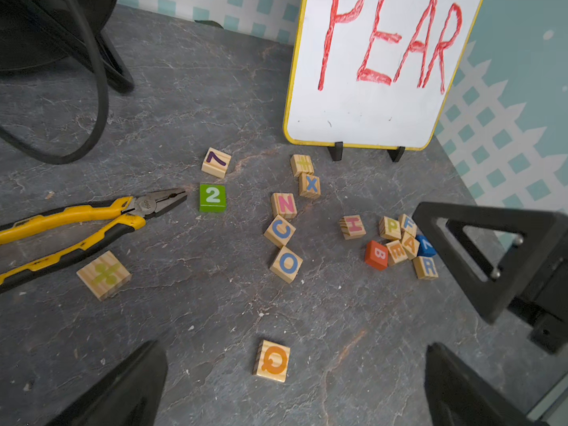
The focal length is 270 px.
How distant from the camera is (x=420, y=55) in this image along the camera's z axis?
16.68 inches

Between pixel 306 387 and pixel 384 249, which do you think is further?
pixel 384 249

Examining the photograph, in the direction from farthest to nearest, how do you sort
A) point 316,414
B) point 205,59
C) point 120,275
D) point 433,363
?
point 205,59 → point 316,414 → point 120,275 → point 433,363

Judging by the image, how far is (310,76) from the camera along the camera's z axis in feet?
1.170

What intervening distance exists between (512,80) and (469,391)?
0.711 m

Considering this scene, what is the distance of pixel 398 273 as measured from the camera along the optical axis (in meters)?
0.395

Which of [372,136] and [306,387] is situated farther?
[372,136]

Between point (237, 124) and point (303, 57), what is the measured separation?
132 millimetres

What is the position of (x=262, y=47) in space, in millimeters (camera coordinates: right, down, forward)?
(-42, -312, 529)

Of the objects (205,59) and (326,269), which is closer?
(326,269)

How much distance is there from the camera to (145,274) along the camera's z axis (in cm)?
27.1

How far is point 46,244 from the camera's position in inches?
9.89

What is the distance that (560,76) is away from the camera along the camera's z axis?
0.477m

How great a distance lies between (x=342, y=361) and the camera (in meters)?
0.303

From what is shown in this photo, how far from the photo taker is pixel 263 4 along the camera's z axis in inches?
21.06

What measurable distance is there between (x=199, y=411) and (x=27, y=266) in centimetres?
18.2

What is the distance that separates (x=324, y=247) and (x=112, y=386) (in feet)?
1.011

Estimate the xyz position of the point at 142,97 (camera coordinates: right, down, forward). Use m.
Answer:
(-0.191, -0.148, 0.367)

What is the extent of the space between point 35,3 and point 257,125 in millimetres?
262

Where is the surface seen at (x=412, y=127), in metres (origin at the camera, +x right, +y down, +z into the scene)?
(0.244, -0.152, 0.493)

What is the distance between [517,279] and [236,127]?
0.365 metres

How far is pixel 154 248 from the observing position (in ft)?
0.933

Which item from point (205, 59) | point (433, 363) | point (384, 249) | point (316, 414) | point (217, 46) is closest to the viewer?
point (433, 363)
